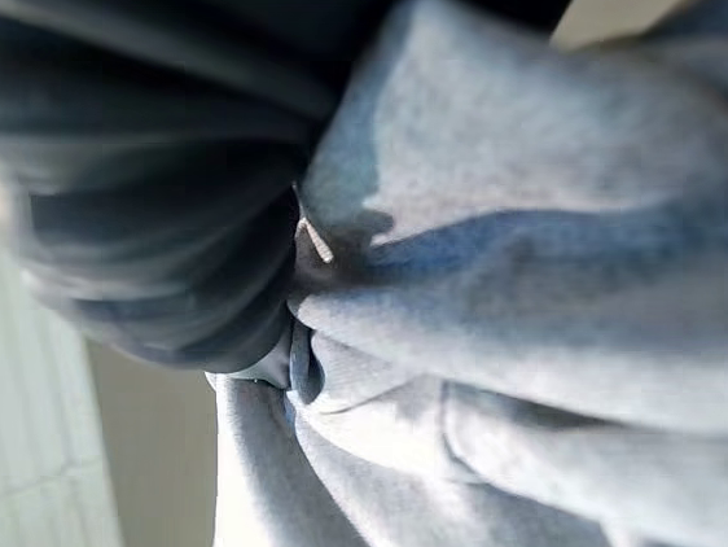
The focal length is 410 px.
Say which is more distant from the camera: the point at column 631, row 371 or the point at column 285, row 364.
The point at column 285, row 364
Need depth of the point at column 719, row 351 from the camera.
~5.8 centimetres
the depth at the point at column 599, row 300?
~6.8 centimetres
